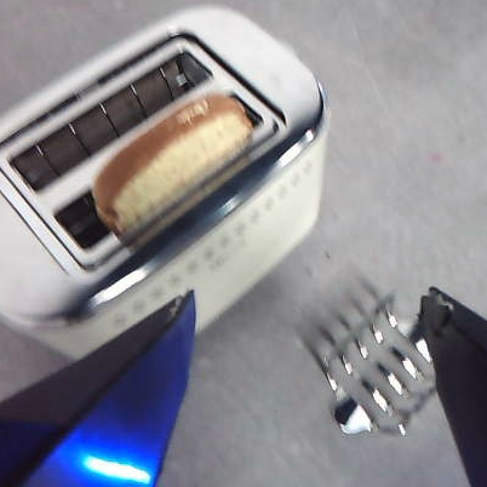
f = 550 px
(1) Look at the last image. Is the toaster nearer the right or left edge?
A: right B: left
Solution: B
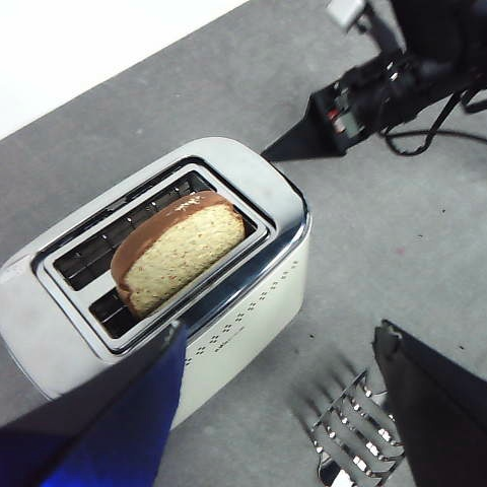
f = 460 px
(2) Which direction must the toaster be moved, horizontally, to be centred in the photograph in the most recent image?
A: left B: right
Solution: B
